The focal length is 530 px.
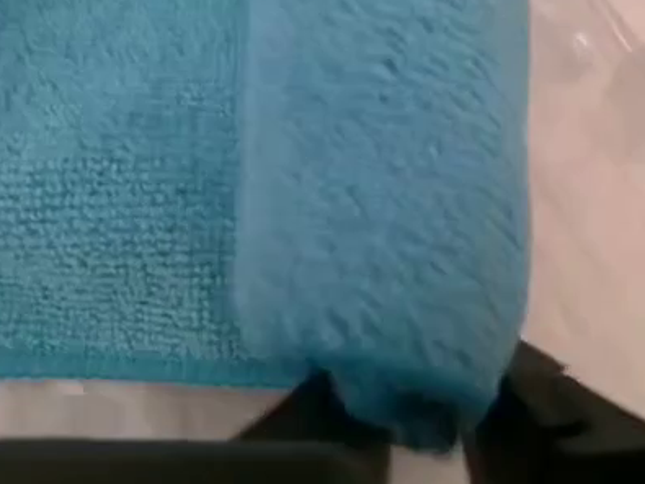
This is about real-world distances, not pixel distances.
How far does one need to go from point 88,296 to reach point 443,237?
0.066 metres

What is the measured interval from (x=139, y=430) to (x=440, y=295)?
62 mm

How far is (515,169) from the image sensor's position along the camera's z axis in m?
0.078

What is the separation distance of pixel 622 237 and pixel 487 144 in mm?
62

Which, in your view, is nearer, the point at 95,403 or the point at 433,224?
the point at 433,224

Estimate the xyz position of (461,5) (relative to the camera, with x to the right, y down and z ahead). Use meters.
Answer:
(0.022, -0.037, 0.082)

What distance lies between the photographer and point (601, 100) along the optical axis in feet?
0.406

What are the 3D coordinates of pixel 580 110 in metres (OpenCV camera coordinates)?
(0.063, -0.032, 0.122)

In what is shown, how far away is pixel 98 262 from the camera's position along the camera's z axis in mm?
101

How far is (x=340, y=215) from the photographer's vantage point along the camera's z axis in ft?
0.260

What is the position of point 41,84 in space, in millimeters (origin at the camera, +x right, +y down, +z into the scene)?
(-54, -31, 108)

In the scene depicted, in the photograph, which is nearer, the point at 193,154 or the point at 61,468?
the point at 61,468

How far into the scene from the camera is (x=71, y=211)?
103mm

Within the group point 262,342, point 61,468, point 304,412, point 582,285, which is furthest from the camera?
point 582,285

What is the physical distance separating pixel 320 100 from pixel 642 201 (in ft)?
0.280

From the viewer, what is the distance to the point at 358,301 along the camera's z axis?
75 mm

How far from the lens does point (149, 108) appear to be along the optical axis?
0.354 ft

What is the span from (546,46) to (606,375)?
79 mm

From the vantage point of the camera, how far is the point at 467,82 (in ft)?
0.259

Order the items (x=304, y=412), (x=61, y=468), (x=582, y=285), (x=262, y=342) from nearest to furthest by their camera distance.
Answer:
(x=61, y=468)
(x=304, y=412)
(x=262, y=342)
(x=582, y=285)

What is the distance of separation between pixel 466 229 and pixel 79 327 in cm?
7.1

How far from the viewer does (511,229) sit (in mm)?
76

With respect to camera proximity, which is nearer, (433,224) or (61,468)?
(61,468)
